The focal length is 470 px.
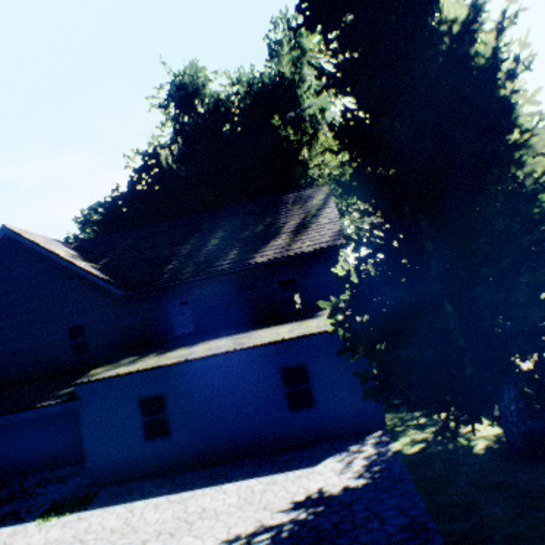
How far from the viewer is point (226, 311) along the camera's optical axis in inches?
841

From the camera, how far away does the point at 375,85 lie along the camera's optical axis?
10196 mm

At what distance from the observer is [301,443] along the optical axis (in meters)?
15.5

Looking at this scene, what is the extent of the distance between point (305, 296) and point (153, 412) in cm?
812

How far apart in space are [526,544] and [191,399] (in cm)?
1140

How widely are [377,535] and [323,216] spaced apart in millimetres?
17083

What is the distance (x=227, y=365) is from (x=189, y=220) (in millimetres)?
12765

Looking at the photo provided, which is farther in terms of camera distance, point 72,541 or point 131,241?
point 131,241

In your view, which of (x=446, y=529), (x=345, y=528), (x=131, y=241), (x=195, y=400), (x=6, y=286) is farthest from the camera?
(x=131, y=241)

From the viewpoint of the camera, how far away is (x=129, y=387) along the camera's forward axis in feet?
53.9

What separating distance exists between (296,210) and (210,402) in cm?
1205

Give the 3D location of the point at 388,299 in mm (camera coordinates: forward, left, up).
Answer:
(10673, -2682, -616)

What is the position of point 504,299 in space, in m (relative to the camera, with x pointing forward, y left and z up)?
(8.73, -4.40, -0.51)

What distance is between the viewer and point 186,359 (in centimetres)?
1614

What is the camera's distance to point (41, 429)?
21.8 meters

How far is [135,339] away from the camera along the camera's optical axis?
71.3 feet

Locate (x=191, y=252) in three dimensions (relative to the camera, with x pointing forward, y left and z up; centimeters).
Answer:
(2346, 401, 100)

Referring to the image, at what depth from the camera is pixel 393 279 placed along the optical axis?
1030cm

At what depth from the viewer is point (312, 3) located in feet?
38.3

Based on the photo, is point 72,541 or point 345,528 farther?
point 72,541

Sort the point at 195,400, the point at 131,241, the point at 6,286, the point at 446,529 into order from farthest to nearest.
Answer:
the point at 131,241 > the point at 6,286 > the point at 195,400 > the point at 446,529

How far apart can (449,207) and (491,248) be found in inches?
48.2

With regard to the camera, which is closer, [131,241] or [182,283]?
[182,283]
